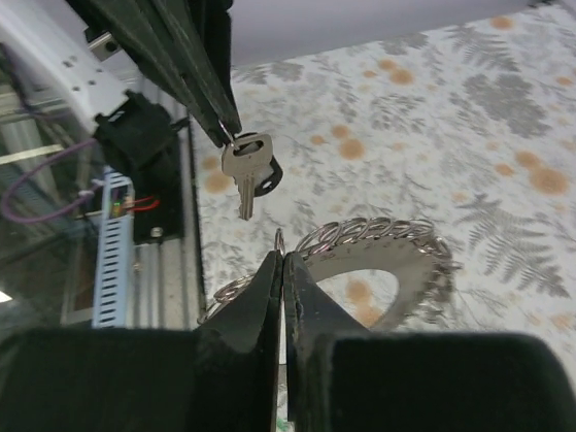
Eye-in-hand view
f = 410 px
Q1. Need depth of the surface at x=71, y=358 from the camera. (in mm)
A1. Roughly 33 millimeters from the viewpoint.

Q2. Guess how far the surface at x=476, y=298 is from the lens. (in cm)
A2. 45.6 centimeters, roughly.

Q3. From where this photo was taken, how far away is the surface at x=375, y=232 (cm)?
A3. Around 16.9 centimeters.

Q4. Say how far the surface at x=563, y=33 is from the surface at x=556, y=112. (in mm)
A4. roughly 206 millimeters

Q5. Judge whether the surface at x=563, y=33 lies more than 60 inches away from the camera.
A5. No.

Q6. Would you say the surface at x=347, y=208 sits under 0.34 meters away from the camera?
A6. No.

